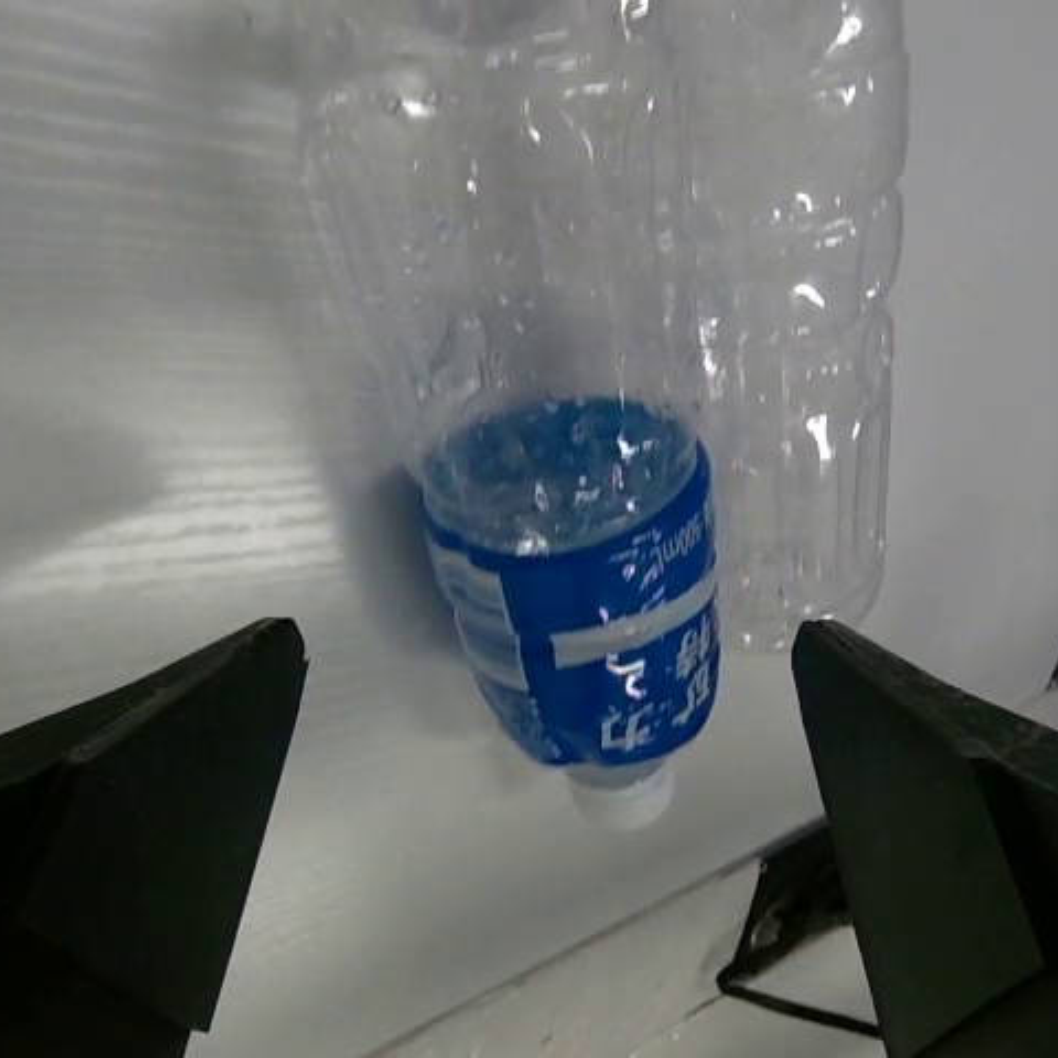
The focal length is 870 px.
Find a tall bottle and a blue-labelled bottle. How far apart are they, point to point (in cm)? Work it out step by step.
Tall bottle: at (801, 87), depth ≈ 16.4 cm
Blue-labelled bottle: at (497, 177), depth ≈ 18.1 cm
Difference in the image plane ≈ 6.1 cm
Depth difference = 18.1 - 16.4 = 1.7 cm
Distance = √(difference in the image plane² + depth difference²) = √(6.1² + 1.7²) = 6.3 cm
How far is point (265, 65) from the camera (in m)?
0.15
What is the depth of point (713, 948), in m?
0.41
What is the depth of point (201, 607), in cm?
17.7
